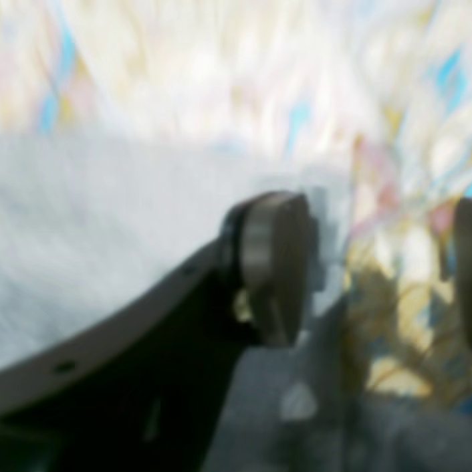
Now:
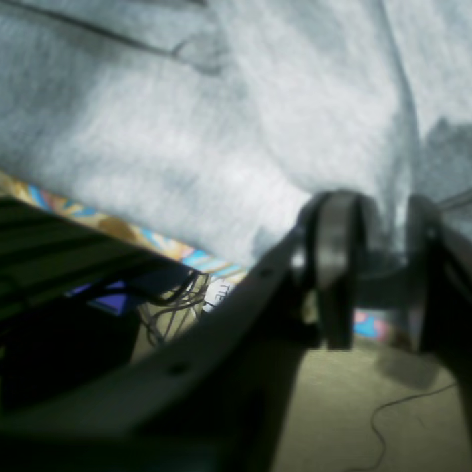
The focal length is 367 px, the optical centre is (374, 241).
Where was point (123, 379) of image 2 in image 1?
on the gripper
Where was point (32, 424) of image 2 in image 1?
on the gripper
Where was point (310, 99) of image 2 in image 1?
out of view
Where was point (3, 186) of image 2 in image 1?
out of view
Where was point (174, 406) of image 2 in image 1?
on the gripper
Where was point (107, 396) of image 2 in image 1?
on the gripper
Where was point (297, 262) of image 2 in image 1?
on the gripper
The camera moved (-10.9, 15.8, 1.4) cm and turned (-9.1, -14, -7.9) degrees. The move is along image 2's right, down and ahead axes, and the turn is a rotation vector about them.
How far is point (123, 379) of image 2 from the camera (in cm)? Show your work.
Same point in image 1: it moves with the camera, so can't triangulate
Depth ≈ 5.5 cm
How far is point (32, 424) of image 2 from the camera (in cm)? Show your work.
Same point in image 1: it moves with the camera, so can't triangulate
Depth ≈ 4.4 cm
